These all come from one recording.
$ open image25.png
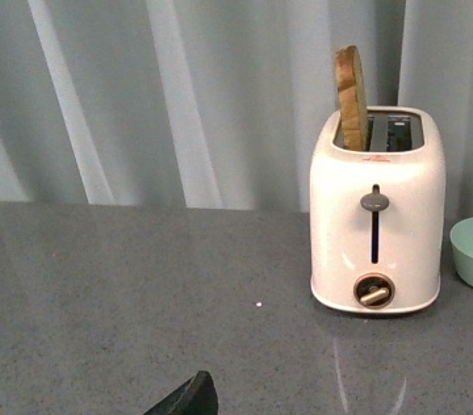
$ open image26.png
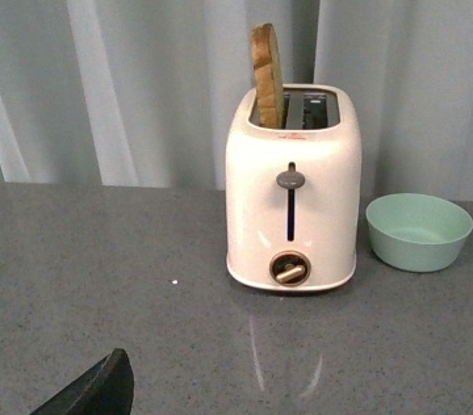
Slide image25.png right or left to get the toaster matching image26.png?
Left
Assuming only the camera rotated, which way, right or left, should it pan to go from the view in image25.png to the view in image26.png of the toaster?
Right
